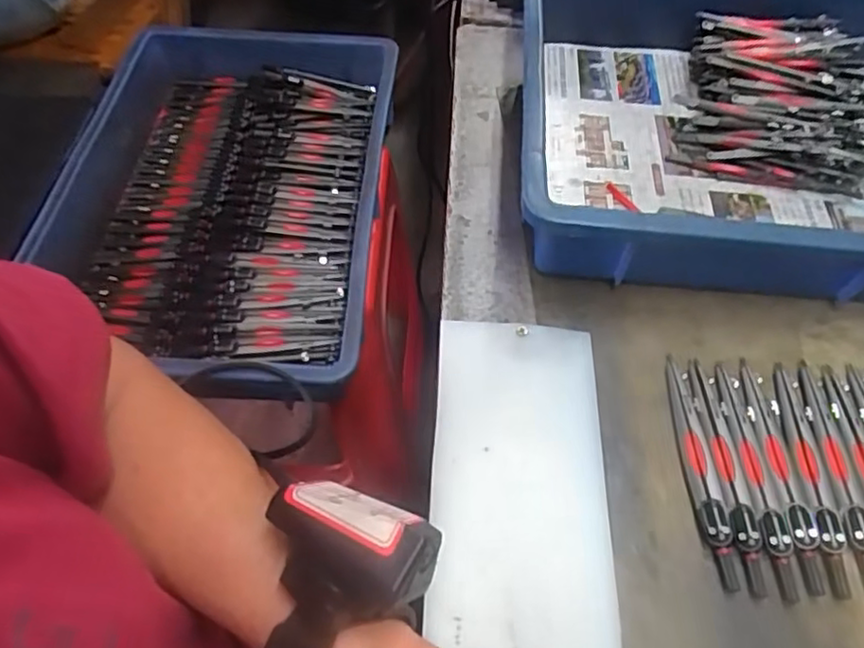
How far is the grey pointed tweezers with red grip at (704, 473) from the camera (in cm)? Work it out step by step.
Edges: (667, 357), (733, 593)
Physical size ≈ 13.5 cm
Size in pixels = sqrt((733 - 667)^2 + (593 - 357)^2) = 245 px
Focal length ≈ 650 px
Distance = focal length * physical size / size in pixels = 650 * 13.5 / 245 = 35.8 cm
